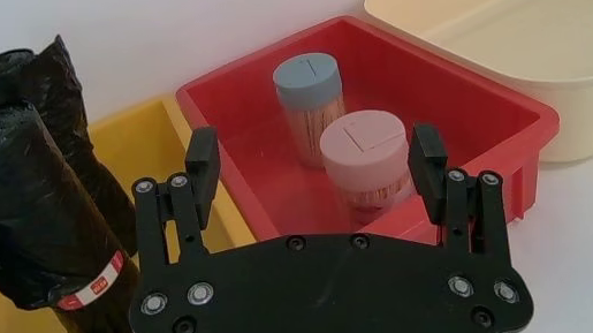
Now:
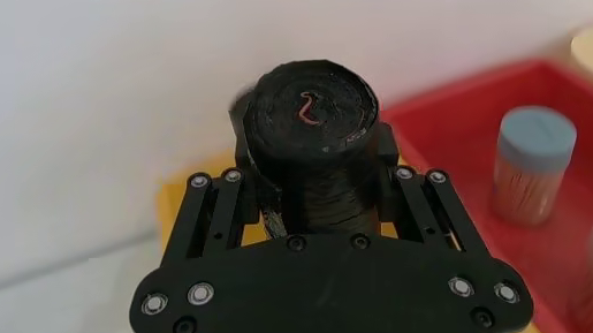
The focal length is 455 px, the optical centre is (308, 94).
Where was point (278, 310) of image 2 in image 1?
on the gripper
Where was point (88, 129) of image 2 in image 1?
out of view
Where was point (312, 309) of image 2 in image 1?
on the gripper
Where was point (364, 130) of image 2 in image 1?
moved
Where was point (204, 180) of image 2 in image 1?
on the gripper
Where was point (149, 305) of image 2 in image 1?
on the gripper
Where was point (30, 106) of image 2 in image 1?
out of view
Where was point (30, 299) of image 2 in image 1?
out of view
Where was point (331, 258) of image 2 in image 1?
on the gripper
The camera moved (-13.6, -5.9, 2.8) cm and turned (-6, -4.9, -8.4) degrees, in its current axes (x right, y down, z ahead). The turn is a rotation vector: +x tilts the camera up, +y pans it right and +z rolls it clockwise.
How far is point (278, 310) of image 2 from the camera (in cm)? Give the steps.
In image 1: it moves with the camera, so can't triangulate
Depth by eye ~ 10.3 cm
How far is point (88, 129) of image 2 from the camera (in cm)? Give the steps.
In image 1: out of view, so can't triangulate
Depth by eye ~ 33.6 cm
